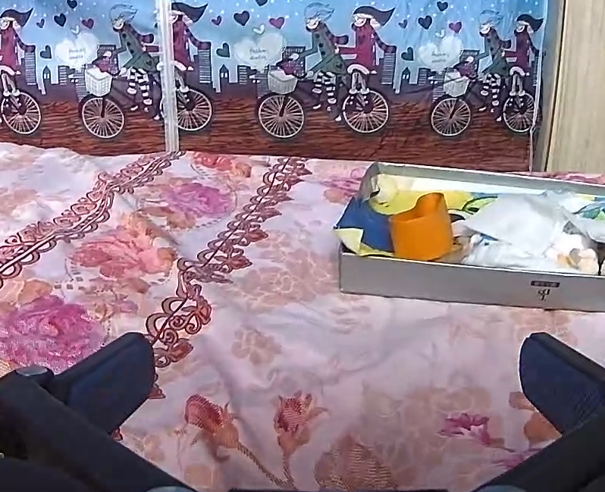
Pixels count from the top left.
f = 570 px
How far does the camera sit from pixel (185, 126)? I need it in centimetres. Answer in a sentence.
Pixel (185, 126) is at a depth of 110.3 centimetres.
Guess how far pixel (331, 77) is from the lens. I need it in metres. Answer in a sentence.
From the lens, pixel (331, 77) is about 1.077 metres away.
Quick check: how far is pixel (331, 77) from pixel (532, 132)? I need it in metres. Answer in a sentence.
The direct distance between pixel (331, 77) and pixel (532, 132) works out to 0.483 metres.
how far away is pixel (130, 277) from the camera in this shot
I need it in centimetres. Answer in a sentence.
From the viewpoint of this photo, pixel (130, 277) is 44.1 centimetres away.
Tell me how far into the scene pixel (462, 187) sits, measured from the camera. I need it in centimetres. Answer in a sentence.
In camera coordinates, pixel (462, 187) has a depth of 64.1 centimetres.
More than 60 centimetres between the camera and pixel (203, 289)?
No.
